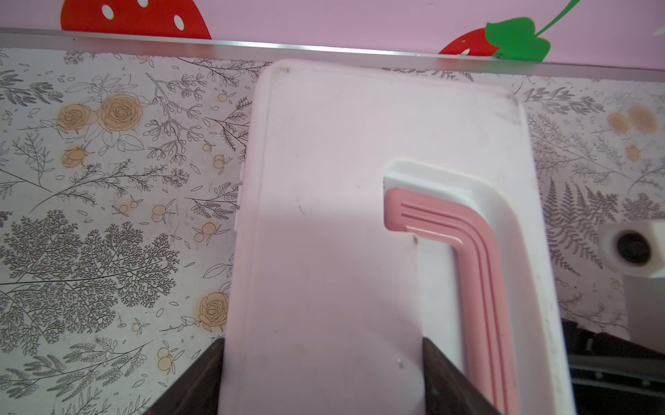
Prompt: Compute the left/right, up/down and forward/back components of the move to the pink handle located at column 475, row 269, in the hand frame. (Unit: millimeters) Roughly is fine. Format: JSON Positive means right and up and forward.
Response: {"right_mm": 69, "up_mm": 21, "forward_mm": 21}

